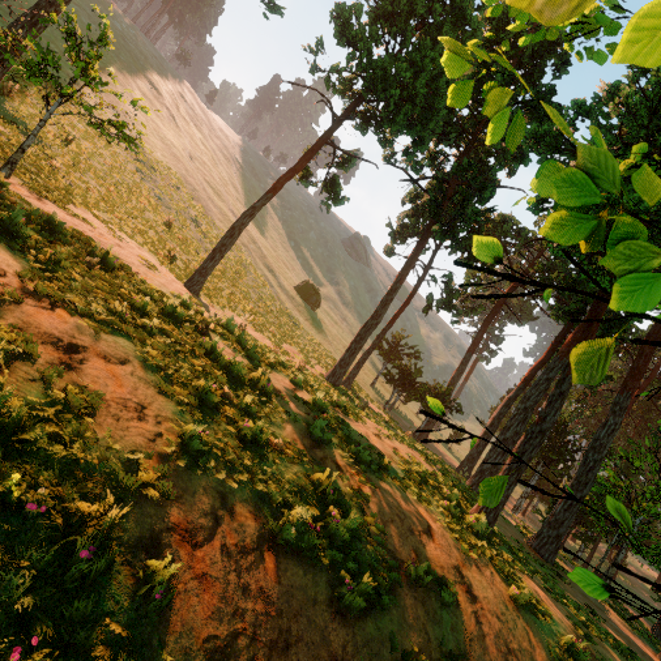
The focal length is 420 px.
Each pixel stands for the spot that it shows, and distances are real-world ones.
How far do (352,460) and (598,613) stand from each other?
606 inches

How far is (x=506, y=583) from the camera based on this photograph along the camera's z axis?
32.3ft

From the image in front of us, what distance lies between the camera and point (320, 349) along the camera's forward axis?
39.4 m

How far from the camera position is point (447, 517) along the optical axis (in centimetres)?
1113

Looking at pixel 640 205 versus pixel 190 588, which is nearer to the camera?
pixel 190 588

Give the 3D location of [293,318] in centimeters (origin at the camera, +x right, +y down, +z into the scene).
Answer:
(-349, -122, 4041)

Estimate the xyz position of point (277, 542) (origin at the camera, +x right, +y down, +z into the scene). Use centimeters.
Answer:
(-75, 308, 616)

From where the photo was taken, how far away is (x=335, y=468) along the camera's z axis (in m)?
9.16

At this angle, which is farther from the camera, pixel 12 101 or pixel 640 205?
pixel 12 101

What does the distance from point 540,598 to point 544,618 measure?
1.36m

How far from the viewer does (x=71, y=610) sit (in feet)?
12.5

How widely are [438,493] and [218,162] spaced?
69.4 metres

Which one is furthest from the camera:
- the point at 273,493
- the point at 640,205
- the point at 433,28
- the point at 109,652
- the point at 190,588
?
the point at 433,28

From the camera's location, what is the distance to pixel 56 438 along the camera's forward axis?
4776 millimetres

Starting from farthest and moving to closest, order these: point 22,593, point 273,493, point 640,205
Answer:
1. point 640,205
2. point 273,493
3. point 22,593

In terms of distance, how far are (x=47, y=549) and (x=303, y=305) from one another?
1739 inches

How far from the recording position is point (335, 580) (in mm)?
6503

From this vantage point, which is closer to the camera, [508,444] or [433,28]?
[433,28]

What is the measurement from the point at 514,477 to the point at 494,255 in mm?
13682

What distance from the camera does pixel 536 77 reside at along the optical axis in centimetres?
2649

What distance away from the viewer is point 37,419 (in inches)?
185

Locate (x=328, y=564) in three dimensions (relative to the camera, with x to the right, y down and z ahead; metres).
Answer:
(-0.01, 3.62, 6.52)

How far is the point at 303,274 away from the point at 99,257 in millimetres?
65428
